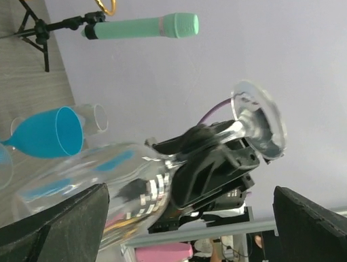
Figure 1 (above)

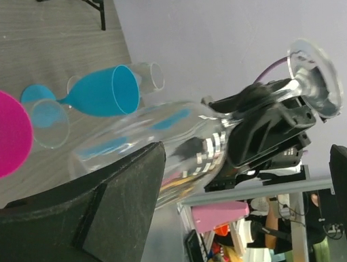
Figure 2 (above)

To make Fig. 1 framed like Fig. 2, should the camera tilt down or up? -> down
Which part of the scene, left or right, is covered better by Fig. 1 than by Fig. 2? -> right
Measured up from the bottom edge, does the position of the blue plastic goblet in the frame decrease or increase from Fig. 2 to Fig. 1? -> decrease
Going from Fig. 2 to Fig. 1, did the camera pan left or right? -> right
